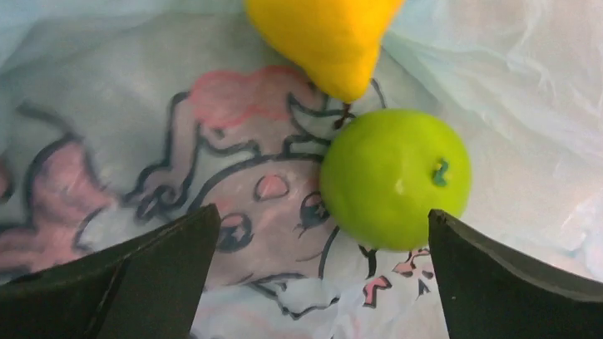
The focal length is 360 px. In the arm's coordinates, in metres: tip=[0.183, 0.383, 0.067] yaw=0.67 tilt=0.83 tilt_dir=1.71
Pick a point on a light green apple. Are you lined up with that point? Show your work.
Light green apple: at (395, 179)
Where the gripper would land, going straight down: (270, 185)
Offset right in the image ≈ 0.044 m
Offset up in the image ≈ 0.009 m
Image right, in the arm's axes = (cos(yaw), sin(yaw)) = (cos(0.67), sin(0.67)) = (0.784, 0.621)
Image up, in the arm's axes = (-sin(yaw), cos(yaw)) = (-0.621, 0.784)
Move = offset right × image right + offset up × image up = 0.044 × (0.784, 0.621) + 0.009 × (-0.621, 0.784) = (0.029, 0.034) m
New position = tip + move = (0.183, 0.383) + (0.029, 0.034) = (0.212, 0.417) m
Length of the move = √(0.029² + 0.034²) = 0.045 m
Lined up (within 0.02 m)? 0.045 ≥ 0.02, so no
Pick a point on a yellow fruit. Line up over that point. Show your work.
Yellow fruit: at (328, 22)
Where the gripper would land, going straight down: (270, 185)
Offset right in the image ≈ 0.005 m
Offset up in the image ≈ 0.076 m
Image right, in the arm's axes = (cos(yaw), sin(yaw)) = (cos(0.67), sin(0.67)) = (0.784, 0.621)
Image up, in the arm's axes = (-sin(yaw), cos(yaw)) = (-0.621, 0.784)
Move = offset right × image right + offset up × image up = 0.005 × (0.784, 0.621) + 0.076 × (-0.621, 0.784) = (-0.043, 0.063) m
New position = tip + move = (0.183, 0.383) + (-0.043, 0.063) = (0.140, 0.446) m
Length of the move = √((-0.043)² + 0.063²) = 0.076 m
Lined up already (within 0.02 m)? 0.076 ≥ 0.02, so no
